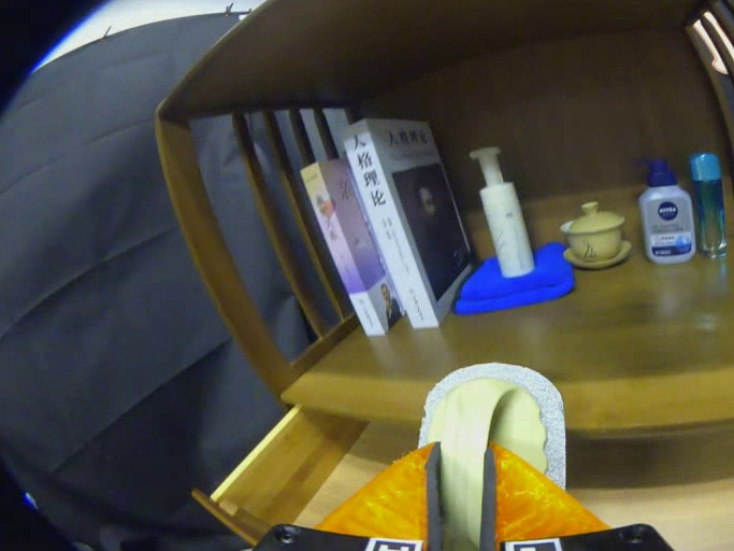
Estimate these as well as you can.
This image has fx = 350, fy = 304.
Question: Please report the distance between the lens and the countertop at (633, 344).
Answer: 0.202 m

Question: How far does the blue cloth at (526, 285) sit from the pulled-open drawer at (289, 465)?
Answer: 0.336 m

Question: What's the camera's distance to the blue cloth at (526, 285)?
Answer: 0.340 m

